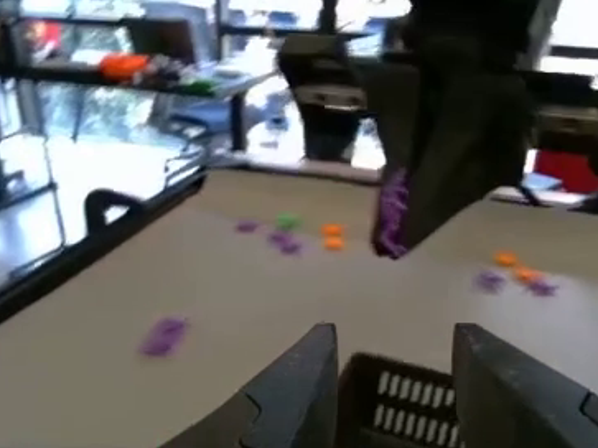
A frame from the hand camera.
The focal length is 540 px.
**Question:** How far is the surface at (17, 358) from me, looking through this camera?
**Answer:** The depth is 16.4 inches.

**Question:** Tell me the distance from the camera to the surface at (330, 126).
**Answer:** Roughly 11.1 inches from the viewpoint.

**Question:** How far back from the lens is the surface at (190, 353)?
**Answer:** Around 16.8 inches.

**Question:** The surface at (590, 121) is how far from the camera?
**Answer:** The surface at (590, 121) sits about 8.4 inches away.

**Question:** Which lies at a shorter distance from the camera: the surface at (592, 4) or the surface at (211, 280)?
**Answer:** The surface at (211, 280) is closer.

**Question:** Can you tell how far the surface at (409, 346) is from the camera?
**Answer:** It's roughly 17.3 inches from the lens.

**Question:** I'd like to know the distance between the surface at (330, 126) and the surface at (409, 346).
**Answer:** It comes to 9.1 inches.

